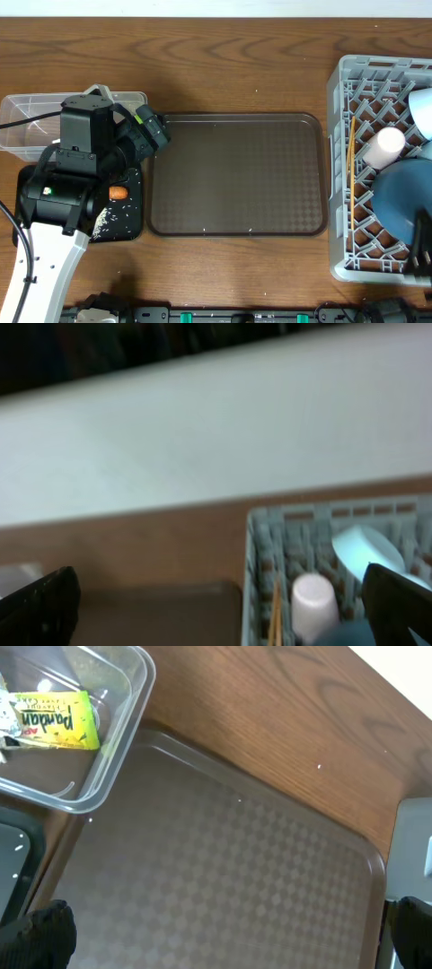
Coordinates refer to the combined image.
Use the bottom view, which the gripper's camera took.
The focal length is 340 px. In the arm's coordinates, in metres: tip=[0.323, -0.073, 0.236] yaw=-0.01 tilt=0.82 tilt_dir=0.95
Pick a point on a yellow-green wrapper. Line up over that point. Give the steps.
Yellow-green wrapper: at (54, 718)
Where the gripper would land: (82, 875)
Error right in the image ~ -0.035 m
Error up in the image ~ 0.136 m
Image right, in the arm's axes = (cos(yaw), sin(yaw)) = (cos(-0.01), sin(-0.01)) = (1.000, -0.010)
Image up, in the arm's axes = (-sin(yaw), cos(yaw)) = (0.010, 1.000)
Move = error right * image right + error up * image up = -0.035 * (1.000, -0.010) + 0.136 * (0.010, 1.000) = (-0.034, 0.136) m
New position = tip + move = (0.323, -0.073) + (-0.034, 0.136) = (0.289, 0.063) m
Distance to move = sqrt((-0.034)**2 + 0.136**2) = 0.140 m
Lined up to begin with (within 0.02 m)? 0.140 >= 0.02, so no
